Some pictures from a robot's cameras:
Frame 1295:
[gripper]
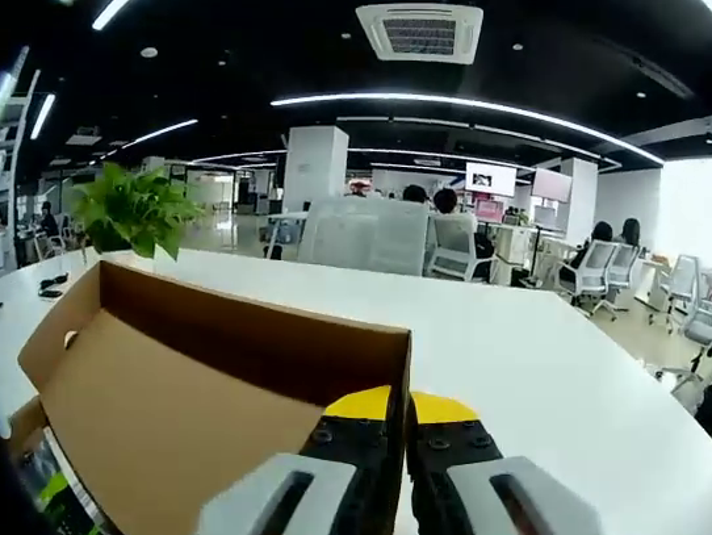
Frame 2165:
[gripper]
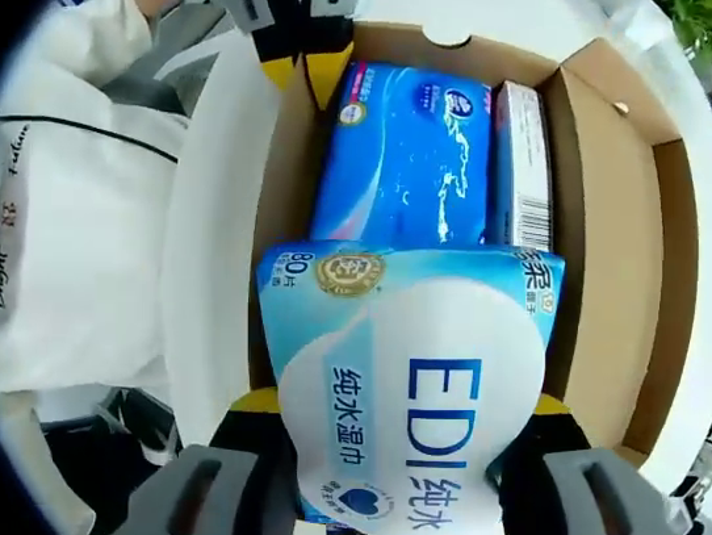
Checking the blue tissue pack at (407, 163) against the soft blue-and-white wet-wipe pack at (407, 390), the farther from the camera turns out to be the blue tissue pack.
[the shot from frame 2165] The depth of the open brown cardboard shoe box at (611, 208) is 0.3 ft.
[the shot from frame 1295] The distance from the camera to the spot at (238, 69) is 8.3 ft.
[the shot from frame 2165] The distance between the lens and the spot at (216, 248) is 0.7 ft.
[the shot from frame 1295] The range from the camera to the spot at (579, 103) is 6.8 ft.
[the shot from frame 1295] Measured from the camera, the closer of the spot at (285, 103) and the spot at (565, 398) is the spot at (565, 398).
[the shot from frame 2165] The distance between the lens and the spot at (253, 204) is 0.7 ft.
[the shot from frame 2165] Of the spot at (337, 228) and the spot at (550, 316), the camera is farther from the spot at (337, 228).
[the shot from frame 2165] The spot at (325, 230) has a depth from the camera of 0.5 ft.
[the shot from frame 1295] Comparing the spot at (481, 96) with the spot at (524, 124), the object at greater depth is the spot at (524, 124).
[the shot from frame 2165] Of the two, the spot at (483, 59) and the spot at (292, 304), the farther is the spot at (483, 59).
